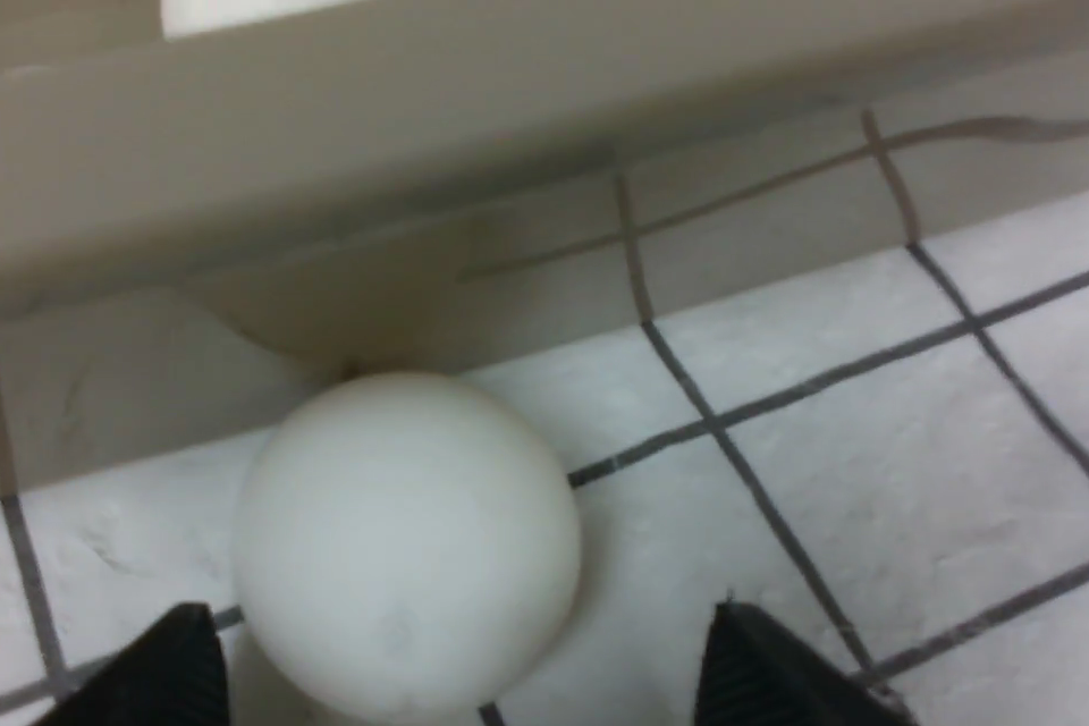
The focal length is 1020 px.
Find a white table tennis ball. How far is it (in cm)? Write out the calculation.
Pixel: (407, 534)
Edges: (236, 578), (576, 514)
Apparent size = √((576 − 236)² + (578 − 514)²) = 346 px
Physical size ≈ 4.1 cm
Depth = focal length × physical size ÷ apparent size = 1020 × 4.1 ÷ 346 = 12.1 cm
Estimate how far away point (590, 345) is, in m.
0.161
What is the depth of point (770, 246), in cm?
14.2
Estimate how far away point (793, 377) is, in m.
0.161
